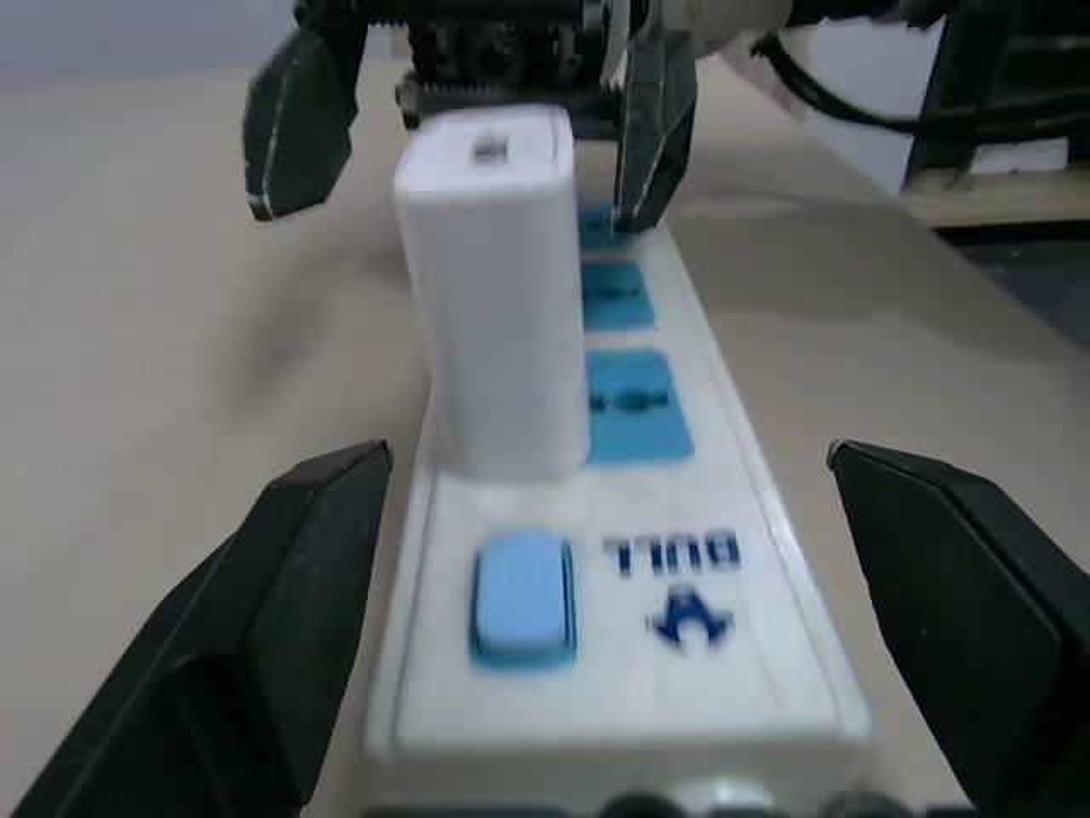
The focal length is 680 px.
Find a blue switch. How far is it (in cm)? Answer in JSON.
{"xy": [523, 609], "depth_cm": 8.9}
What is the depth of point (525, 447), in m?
0.109
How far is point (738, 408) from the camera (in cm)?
12.6
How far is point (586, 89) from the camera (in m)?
0.165
